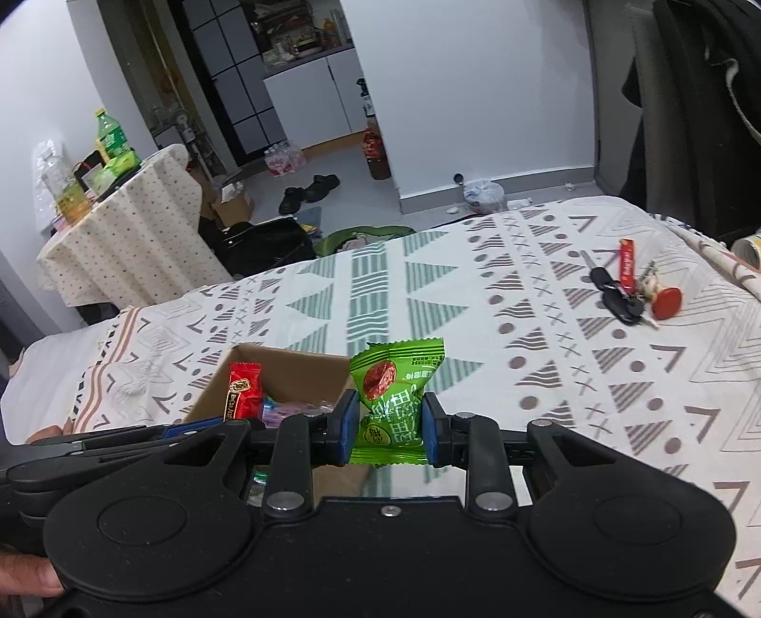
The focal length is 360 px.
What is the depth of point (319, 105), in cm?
225.9
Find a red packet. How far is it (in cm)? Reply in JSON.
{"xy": [244, 402], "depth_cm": 19.6}
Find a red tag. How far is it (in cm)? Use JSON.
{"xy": [627, 245], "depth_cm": 39.0}
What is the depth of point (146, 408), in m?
0.436
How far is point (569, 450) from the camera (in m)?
0.077
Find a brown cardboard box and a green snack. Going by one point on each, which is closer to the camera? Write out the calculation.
Brown cardboard box: at (291, 376), depth ≈ 34.7 cm
Green snack: at (389, 374), depth ≈ 14.1 cm
Compare the depths: 14.1 < 34.7
Closer: green snack
